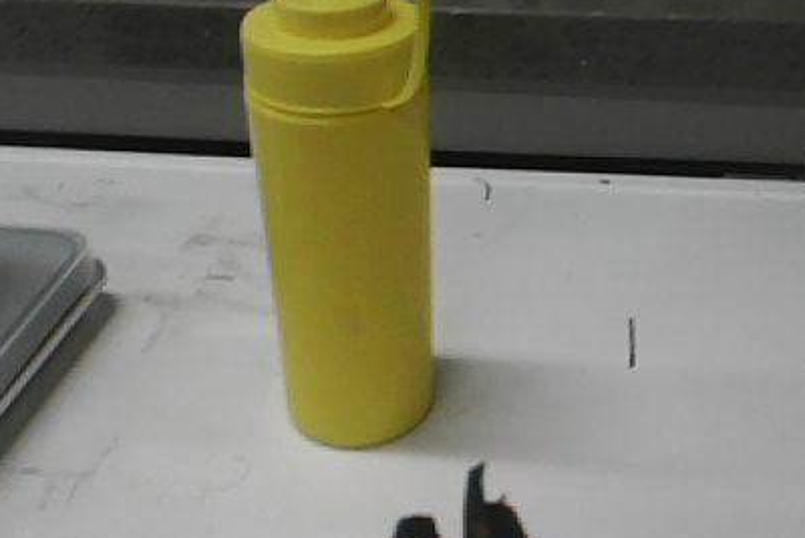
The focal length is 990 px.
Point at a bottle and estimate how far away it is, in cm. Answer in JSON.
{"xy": [337, 47], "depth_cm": 30.8}
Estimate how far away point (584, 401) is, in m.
0.42
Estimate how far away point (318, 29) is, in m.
0.31
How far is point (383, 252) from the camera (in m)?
0.35
